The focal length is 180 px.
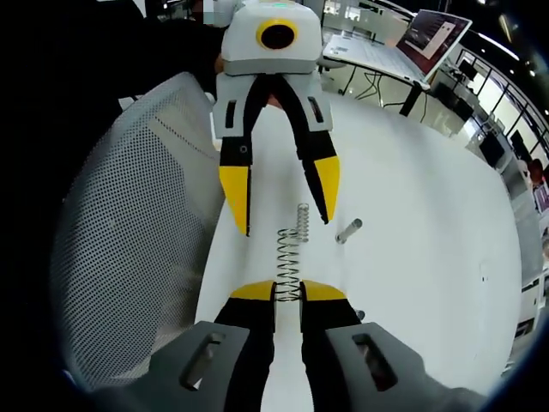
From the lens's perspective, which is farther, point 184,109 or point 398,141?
point 398,141

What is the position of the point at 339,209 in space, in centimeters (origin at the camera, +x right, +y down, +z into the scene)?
(8.5, 0.9, 26.2)

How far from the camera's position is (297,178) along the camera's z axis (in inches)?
11.17

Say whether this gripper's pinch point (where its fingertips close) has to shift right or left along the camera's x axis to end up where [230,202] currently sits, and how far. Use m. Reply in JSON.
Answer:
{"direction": "left", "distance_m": 0.039}

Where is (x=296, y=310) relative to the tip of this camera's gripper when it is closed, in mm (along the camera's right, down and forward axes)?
(13, 69, 68)

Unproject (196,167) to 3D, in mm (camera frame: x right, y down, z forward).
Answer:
(-127, -52, 244)

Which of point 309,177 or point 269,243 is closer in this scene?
point 309,177

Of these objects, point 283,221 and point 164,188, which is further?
point 283,221

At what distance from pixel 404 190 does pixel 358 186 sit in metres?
0.10

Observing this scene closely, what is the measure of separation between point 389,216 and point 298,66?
25.4cm

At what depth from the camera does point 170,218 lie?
0.669 feet

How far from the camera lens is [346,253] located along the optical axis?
23.0 cm

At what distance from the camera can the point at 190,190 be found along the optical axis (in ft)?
0.78

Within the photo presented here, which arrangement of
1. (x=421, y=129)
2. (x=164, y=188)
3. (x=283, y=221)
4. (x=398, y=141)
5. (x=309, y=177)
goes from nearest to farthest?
(x=309, y=177) < (x=164, y=188) < (x=283, y=221) < (x=398, y=141) < (x=421, y=129)

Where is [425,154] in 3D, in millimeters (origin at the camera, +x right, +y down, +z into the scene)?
(369, -127, 350)

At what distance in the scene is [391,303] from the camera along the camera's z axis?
0.639ft

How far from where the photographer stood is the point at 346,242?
0.782 ft

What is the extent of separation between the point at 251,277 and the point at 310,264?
7.6 centimetres

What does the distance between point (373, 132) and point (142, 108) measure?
0.43 metres

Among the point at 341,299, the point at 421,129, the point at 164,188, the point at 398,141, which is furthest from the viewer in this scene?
the point at 421,129

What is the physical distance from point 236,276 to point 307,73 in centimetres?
23.3

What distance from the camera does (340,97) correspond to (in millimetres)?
427

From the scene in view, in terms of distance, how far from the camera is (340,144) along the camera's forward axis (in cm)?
32.9

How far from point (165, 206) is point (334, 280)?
23.5 centimetres

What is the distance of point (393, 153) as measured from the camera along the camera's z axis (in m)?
0.33

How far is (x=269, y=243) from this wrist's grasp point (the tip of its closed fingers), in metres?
0.11

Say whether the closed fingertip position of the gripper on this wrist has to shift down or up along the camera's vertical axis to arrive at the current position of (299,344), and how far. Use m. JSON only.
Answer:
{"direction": "down", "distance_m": 0.110}
